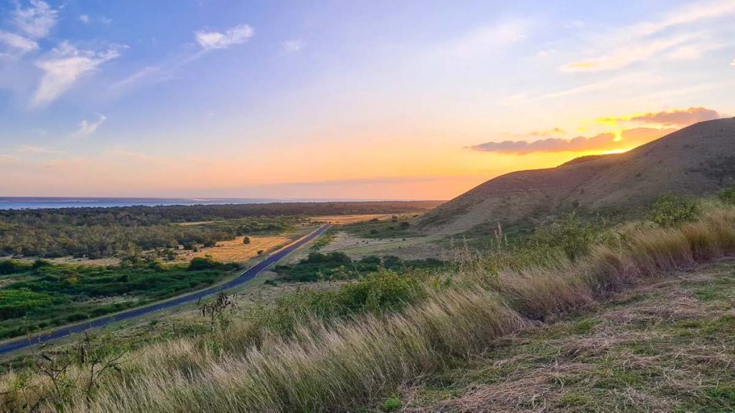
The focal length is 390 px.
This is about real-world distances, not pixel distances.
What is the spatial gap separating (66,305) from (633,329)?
29.8m

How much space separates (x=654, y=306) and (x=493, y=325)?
215 centimetres

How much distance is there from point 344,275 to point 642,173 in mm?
48134

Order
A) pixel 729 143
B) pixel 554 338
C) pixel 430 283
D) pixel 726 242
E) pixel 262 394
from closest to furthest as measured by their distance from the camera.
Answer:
pixel 262 394
pixel 554 338
pixel 430 283
pixel 726 242
pixel 729 143

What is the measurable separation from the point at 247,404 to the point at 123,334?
51.2ft

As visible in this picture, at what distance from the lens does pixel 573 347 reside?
13.5 ft

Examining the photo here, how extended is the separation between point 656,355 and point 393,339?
8.48ft

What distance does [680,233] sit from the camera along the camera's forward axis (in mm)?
8586

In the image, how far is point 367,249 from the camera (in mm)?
43812

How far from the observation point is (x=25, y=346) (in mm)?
16703

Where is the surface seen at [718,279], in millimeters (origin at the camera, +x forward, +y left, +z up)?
(6246, -5599, -1175)

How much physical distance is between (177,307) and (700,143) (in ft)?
185

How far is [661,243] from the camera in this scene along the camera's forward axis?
8344mm

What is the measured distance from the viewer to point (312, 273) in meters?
29.8

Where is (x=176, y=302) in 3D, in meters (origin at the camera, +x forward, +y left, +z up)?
(24.33, 11.90, -6.00)

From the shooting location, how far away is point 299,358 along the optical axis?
4391 mm

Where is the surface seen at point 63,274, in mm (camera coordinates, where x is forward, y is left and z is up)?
(31953, 24830, -5599)

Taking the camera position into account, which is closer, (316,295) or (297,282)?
(316,295)

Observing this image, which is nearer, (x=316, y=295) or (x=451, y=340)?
(x=451, y=340)

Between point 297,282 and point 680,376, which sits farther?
point 297,282

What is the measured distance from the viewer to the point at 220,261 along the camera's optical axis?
1519 inches

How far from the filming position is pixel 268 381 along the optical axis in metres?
3.97

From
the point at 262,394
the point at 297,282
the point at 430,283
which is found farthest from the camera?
the point at 297,282
